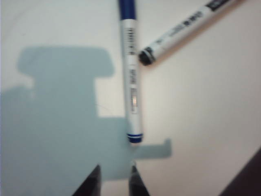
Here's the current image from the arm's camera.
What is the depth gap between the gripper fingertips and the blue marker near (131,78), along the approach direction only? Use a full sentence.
The remaining forward travel before the fingers are even with the blue marker near (131,78) is 9.8cm.
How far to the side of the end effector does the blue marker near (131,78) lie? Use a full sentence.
The sideways correction needed to align the end effector with the blue marker near (131,78) is 0.6cm right.
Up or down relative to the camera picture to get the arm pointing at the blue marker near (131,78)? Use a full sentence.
In image space, the end effector points at the blue marker near (131,78) after moving up.
